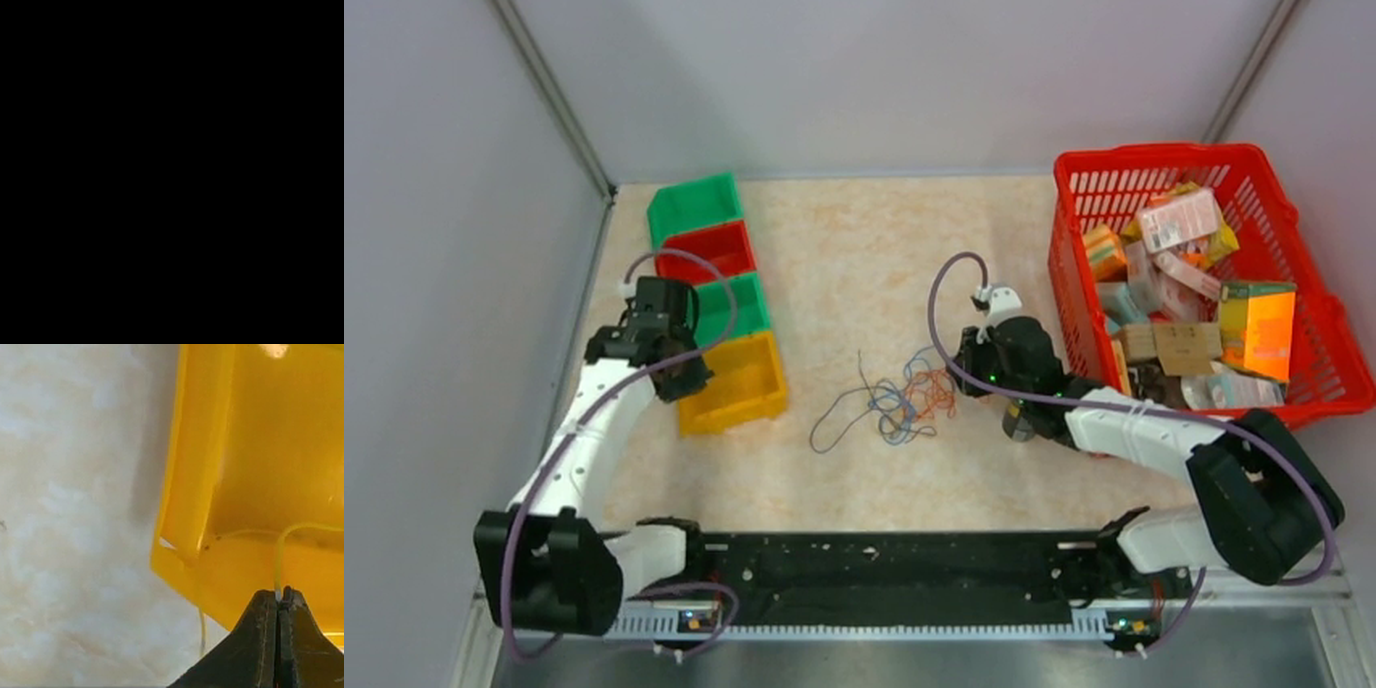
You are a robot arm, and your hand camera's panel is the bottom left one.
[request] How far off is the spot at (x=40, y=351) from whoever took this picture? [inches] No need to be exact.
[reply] About 9 in.
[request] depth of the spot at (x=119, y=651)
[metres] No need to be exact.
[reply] 0.29 m from the camera.
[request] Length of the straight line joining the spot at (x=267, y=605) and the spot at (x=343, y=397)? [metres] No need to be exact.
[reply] Just about 0.14 m.
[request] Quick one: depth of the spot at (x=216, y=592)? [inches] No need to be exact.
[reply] 8 in from the camera.
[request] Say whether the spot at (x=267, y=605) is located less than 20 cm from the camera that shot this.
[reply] yes
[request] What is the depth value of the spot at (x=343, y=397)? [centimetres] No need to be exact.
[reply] About 23 cm.
